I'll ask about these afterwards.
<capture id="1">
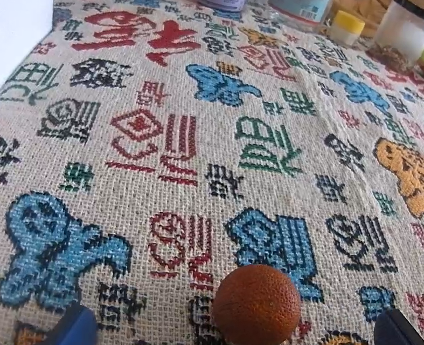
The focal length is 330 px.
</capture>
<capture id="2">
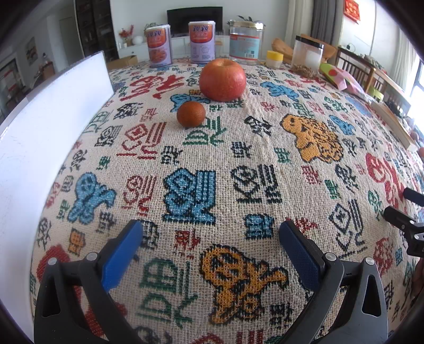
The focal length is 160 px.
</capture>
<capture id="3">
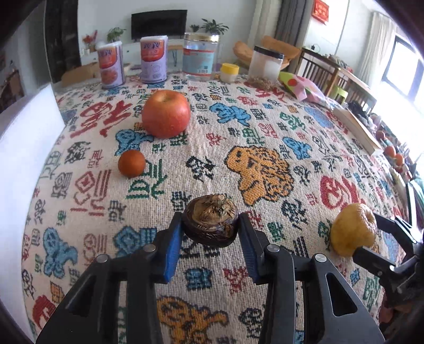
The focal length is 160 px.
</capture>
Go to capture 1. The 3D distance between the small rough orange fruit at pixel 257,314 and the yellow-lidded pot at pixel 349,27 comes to 18.6 inches.
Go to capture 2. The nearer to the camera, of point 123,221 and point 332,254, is point 332,254.
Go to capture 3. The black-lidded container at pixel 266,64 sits 13.5 inches from the camera.
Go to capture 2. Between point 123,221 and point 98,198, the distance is 1.6 inches.
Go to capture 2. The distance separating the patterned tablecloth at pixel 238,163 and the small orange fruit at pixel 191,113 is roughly 2.9 inches.
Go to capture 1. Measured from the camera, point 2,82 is 8.0 inches away.
